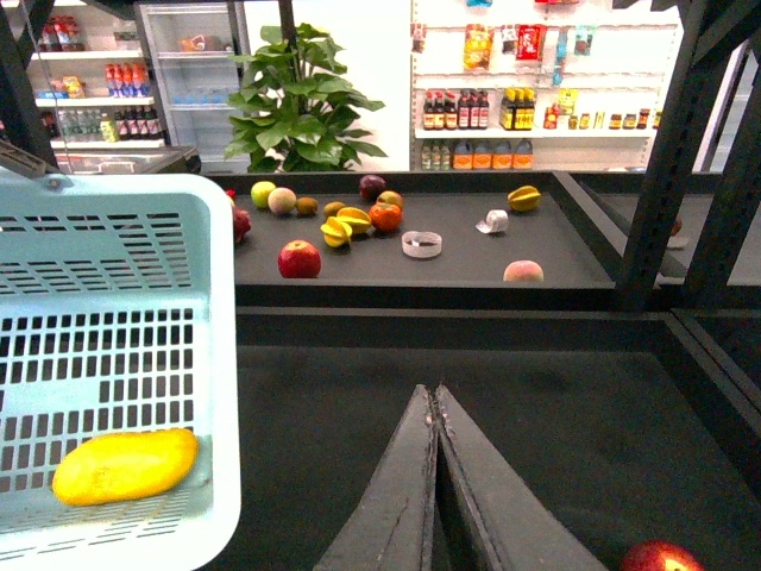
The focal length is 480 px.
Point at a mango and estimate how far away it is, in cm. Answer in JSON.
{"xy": [125, 465], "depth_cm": 41.9}
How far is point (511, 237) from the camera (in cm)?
118.8
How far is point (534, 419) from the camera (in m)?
0.68
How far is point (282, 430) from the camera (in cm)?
67.2
